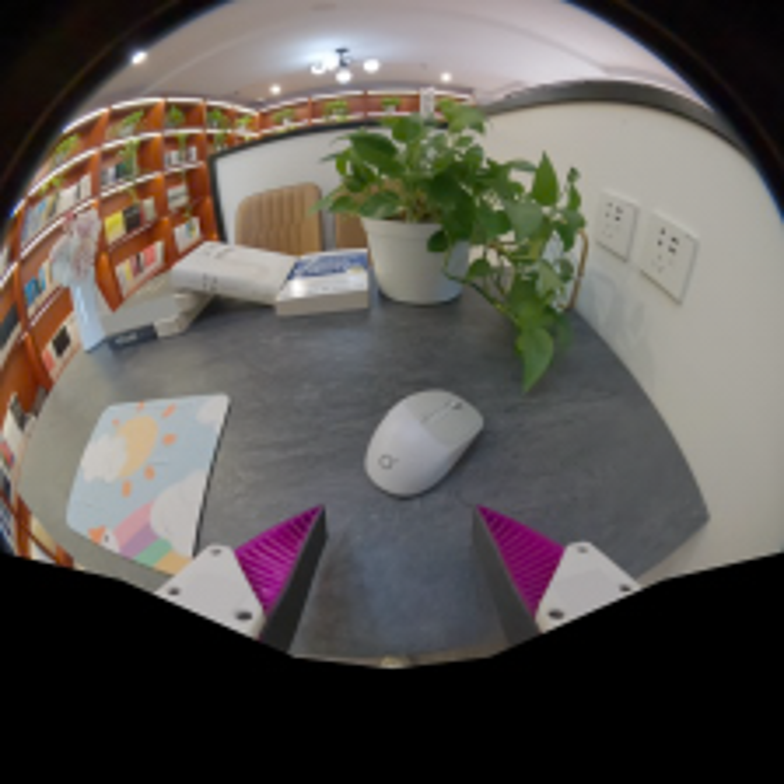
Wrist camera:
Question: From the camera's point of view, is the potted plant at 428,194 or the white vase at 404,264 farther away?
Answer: the white vase

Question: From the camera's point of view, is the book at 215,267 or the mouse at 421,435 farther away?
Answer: the book

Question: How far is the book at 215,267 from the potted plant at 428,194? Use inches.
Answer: about 14.3in

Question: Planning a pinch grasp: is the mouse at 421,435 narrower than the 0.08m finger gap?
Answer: yes

